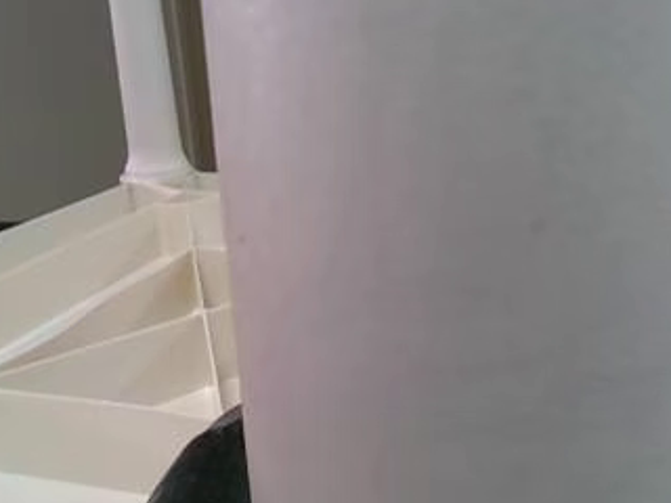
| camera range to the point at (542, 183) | 52 millimetres |
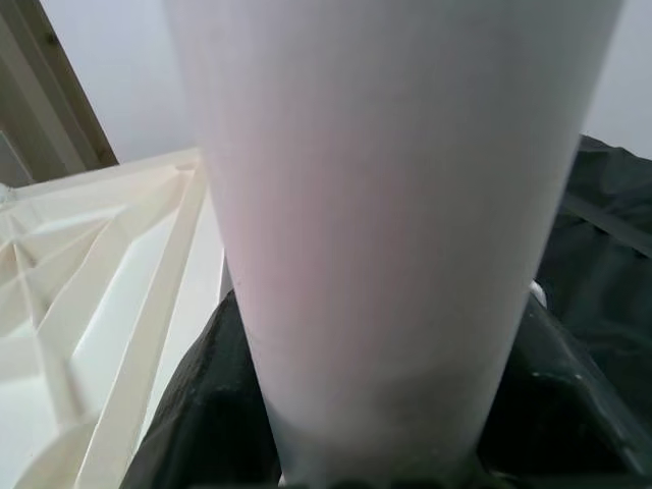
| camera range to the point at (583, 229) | 303 millimetres |
